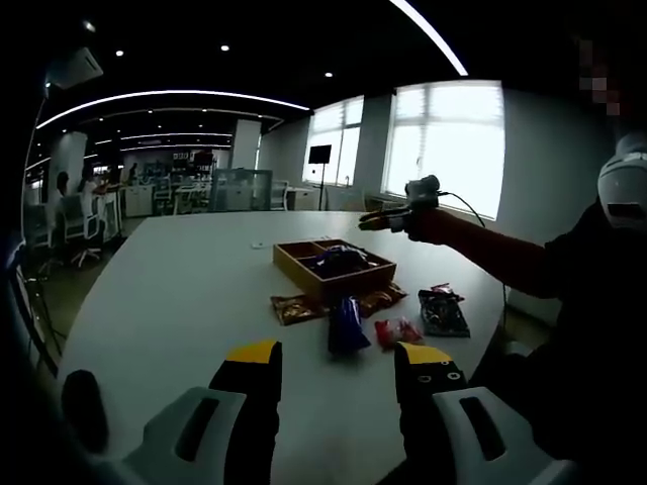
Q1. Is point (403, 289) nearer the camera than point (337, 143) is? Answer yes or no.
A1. yes

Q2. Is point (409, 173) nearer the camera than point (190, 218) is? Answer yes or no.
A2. no

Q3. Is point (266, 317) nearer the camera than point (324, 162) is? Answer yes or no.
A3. yes

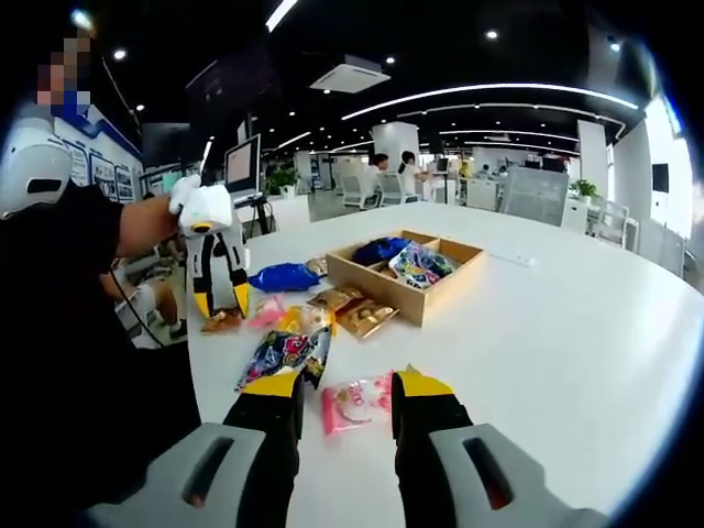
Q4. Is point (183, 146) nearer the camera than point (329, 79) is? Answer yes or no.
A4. yes

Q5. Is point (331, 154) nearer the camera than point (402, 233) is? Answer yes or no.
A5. no

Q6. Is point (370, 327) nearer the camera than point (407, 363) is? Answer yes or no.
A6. no

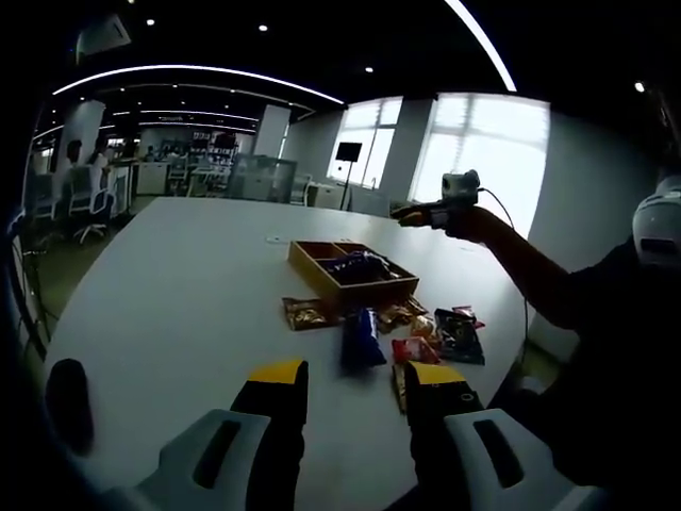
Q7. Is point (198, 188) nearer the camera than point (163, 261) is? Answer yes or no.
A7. no

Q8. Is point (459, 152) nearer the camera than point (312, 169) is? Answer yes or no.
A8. yes

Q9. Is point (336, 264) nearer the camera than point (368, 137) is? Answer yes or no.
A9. yes

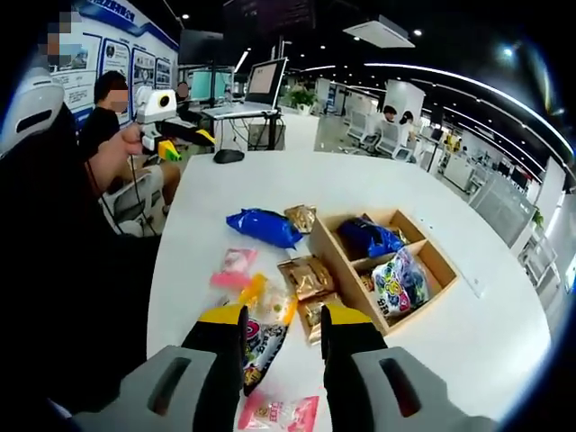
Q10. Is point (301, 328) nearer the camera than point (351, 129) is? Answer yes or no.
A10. yes

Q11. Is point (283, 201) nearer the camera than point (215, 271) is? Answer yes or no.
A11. no

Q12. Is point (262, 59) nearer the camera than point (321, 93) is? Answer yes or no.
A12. yes

